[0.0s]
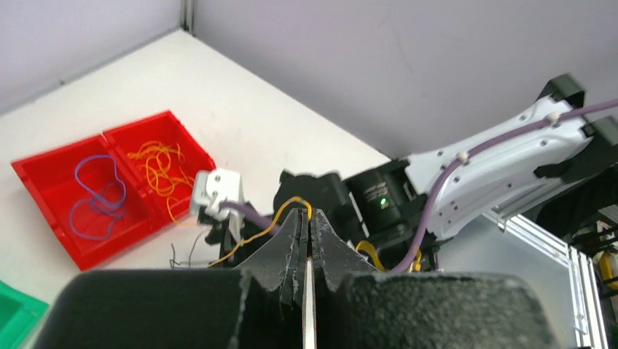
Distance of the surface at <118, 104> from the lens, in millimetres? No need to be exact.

Approx. 643 mm

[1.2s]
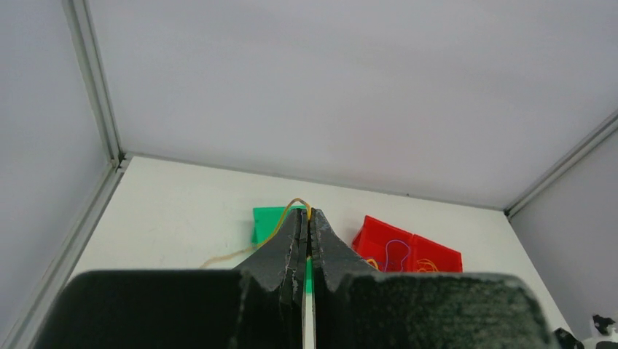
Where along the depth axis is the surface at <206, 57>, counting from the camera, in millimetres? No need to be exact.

Approx. 637 mm

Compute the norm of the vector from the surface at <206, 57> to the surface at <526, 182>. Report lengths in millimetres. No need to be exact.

Approx. 943 mm

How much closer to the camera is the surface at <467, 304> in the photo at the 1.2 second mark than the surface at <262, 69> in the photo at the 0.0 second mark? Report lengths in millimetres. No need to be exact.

827 mm

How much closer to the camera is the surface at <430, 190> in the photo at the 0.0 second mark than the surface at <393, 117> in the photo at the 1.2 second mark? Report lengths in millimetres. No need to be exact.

424 mm

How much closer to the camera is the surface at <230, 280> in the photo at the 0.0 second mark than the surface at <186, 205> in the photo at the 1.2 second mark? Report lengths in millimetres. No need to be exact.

695 mm

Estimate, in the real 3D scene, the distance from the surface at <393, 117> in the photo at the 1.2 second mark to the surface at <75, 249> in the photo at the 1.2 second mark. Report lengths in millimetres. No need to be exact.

Approx. 728 mm

